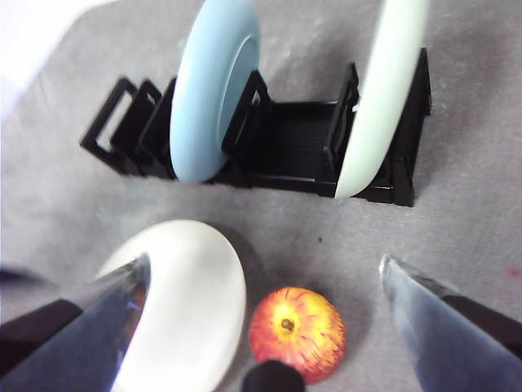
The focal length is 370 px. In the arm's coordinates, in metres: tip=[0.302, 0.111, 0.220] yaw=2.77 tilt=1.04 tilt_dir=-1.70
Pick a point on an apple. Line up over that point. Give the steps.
Apple: at (298, 333)
Going straight down, the gripper lands at: (364, 374)
Error right in the picture ~ -0.033 m
Error up in the picture ~ 0.017 m
Picture right, in the arm's axes = (cos(yaw), sin(yaw)) = (cos(2.77), sin(2.77)) = (-0.932, 0.363)
Picture up, in the arm's axes = (-sin(yaw), cos(yaw)) = (-0.363, -0.932)
Move = error right * picture right + error up * picture up = -0.033 * (-0.932, 0.363) + 0.017 * (-0.363, -0.932) = (0.025, -0.028) m
Goal = tip + move = (0.302, 0.111) + (0.025, -0.028) = (0.327, 0.083) m
Length of the move = sqrt(0.025**2 + (-0.028)**2) = 0.038 m
Lined up already (within 0.02 m)? 0.038 >= 0.02, so no
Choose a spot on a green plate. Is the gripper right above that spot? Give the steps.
Green plate: at (382, 98)
Going straight down, the gripper lands at: (364, 374)
Error right in the picture ~ 0.055 m
Error up in the picture ~ 0.119 m
Picture right, in the arm's axes = (cos(yaw), sin(yaw)) = (cos(2.77), sin(2.77)) = (-0.932, 0.363)
Picture up, in the arm's axes = (-sin(yaw), cos(yaw)) = (-0.363, -0.932)
Move = error right * picture right + error up * picture up = 0.055 * (-0.932, 0.363) + 0.119 * (-0.363, -0.932) = (-0.094, -0.091) m
Goal = tip + move = (0.302, 0.111) + (-0.094, -0.091) = (0.208, 0.020) m
Length of the move = sqrt((-0.094)**2 + (-0.091)**2) = 0.131 m
Lined up (within 0.02 m)? 0.131 >= 0.02, so no
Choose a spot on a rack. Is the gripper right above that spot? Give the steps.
Rack: at (294, 150)
Going straight down, the gripper lands at: (364, 374)
Error right in the picture ~ -0.042 m
Error up in the picture ~ 0.232 m
Picture right, in the arm's axes = (cos(yaw), sin(yaw)) = (cos(2.77), sin(2.77)) = (-0.932, 0.363)
Picture up, in the arm's axes = (-sin(yaw), cos(yaw)) = (-0.363, -0.932)
Move = error right * picture right + error up * picture up = -0.042 * (-0.932, 0.363) + 0.232 * (-0.363, -0.932) = (-0.045, -0.231) m
Goal = tip + move = (0.302, 0.111) + (-0.045, -0.231) = (0.257, -0.120) m
Length of the move = sqrt((-0.045)**2 + (-0.231)**2) = 0.235 m
Lined up (within 0.02 m)? 0.235 >= 0.02, so no
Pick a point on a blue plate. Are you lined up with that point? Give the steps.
Blue plate: at (214, 86)
Going straight down, the gripper lands at: (364, 374)
Error right in the picture ~ -0.064 m
Error up in the picture ~ 0.184 m
Picture right, in the arm's axes = (cos(yaw), sin(yaw)) = (cos(2.77), sin(2.77)) = (-0.932, 0.363)
Picture up, in the arm's axes = (-sin(yaw), cos(yaw)) = (-0.363, -0.932)
Move = error right * picture right + error up * picture up = -0.064 * (-0.932, 0.363) + 0.184 * (-0.363, -0.932) = (-0.007, -0.195) m
Goal = tip + move = (0.302, 0.111) + (-0.007, -0.195) = (0.295, -0.084) m
Length of the move = sqrt((-0.007)**2 + (-0.195)**2) = 0.195 m
Lined up (within 0.02 m)? 0.195 >= 0.02, so no
